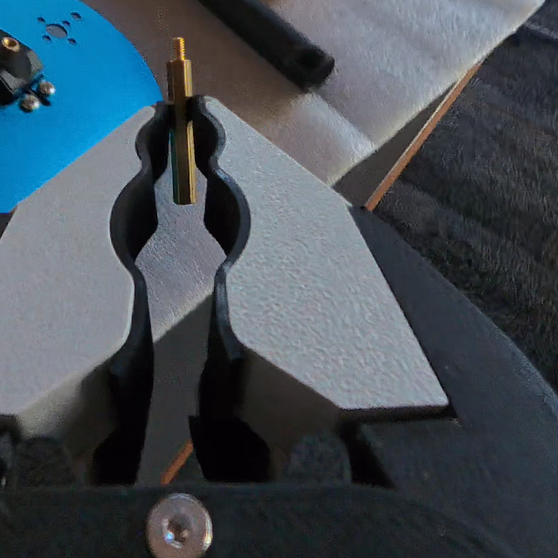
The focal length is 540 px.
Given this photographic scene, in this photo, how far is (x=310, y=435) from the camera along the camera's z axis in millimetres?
73

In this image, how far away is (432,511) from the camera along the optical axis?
6.1 centimetres

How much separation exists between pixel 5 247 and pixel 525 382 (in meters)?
0.075

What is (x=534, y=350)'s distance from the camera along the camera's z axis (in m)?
0.936

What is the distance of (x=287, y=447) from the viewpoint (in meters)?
0.080

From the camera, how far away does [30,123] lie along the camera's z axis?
154mm

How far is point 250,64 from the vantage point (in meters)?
0.205

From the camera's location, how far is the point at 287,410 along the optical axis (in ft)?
0.243

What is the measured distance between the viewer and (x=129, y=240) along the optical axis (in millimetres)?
98

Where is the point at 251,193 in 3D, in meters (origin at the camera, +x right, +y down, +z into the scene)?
(-0.006, -0.016, 0.099)

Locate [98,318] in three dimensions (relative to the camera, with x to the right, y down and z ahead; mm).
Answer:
(-26, 5, 76)

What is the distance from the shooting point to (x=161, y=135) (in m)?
0.119

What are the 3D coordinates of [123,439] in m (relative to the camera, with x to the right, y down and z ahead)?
(-0.046, 0.042, 0.160)
